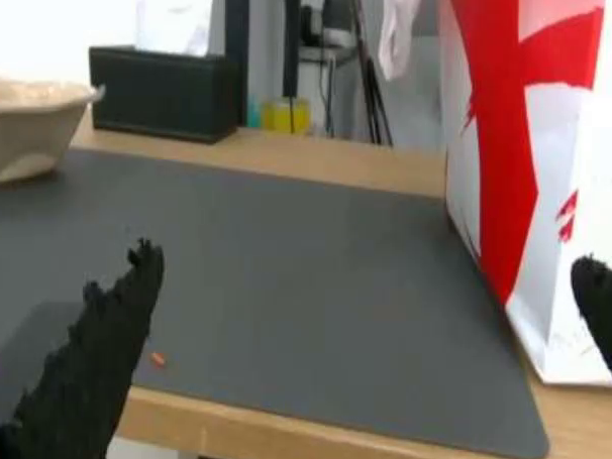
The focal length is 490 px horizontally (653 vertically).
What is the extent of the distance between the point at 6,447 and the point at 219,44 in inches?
43.85

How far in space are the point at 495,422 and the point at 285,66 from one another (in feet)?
4.446

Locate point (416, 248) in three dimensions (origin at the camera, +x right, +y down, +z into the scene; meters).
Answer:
(0.107, 0.015, 0.468)

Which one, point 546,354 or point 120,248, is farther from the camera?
point 120,248

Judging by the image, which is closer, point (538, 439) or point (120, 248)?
point (538, 439)

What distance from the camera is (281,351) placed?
12.43 inches

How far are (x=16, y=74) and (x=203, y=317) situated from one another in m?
0.858

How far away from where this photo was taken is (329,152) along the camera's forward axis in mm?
781

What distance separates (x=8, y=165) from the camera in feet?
1.710

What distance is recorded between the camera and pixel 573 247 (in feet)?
0.891

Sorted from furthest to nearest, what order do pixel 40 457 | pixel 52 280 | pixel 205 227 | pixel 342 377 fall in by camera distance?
pixel 205 227
pixel 52 280
pixel 342 377
pixel 40 457

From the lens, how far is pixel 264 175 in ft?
2.065

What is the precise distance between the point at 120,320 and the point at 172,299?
0.262 meters

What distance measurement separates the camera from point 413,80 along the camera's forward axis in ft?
9.742

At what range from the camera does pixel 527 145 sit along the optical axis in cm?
28.8

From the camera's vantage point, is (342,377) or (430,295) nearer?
(342,377)

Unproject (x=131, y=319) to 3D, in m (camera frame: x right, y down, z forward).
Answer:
(-0.039, 0.015, 0.111)

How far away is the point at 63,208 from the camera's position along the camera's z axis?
493 mm

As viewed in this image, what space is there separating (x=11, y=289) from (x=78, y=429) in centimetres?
32.5

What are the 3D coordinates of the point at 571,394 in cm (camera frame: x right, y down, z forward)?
(16.4, 7.7, 29.1)

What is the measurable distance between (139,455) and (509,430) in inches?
46.84

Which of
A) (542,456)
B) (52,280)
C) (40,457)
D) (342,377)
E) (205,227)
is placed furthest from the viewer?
(205,227)

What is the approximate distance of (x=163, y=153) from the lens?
27.56 inches
